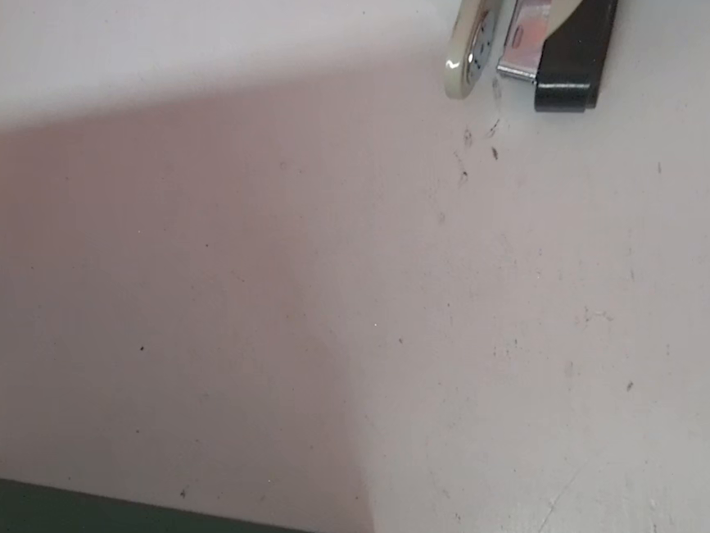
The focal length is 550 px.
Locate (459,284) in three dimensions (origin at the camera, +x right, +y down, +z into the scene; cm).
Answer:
(5.1, 0.8, 26.0)

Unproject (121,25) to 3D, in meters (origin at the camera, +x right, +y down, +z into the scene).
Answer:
(-0.137, -0.135, 0.357)

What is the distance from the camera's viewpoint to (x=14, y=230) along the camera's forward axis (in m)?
0.407

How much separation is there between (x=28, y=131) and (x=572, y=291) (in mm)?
360

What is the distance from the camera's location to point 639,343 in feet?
0.729

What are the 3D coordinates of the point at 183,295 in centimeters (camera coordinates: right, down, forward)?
(-9.7, 1.6, 34.0)

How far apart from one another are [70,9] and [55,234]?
0.133 metres

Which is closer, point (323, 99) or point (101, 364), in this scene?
point (323, 99)

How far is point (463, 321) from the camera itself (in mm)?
259

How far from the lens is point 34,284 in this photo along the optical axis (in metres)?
0.400

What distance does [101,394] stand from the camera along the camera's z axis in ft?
1.226

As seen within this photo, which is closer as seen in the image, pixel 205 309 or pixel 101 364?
pixel 205 309

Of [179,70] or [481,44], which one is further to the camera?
[179,70]

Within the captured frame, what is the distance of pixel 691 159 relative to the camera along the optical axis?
211mm

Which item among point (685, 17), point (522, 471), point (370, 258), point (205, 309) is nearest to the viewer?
point (685, 17)

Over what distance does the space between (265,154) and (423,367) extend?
0.451 feet

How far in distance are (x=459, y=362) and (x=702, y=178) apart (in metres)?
0.130

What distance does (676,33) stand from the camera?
8.36 inches

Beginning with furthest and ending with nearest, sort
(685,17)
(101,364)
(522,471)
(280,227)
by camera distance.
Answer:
(101,364) > (280,227) > (522,471) > (685,17)

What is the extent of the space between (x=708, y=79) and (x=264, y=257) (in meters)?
0.228

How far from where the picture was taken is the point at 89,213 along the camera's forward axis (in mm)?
374

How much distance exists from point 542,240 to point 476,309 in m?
0.043

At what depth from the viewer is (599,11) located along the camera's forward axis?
204 millimetres
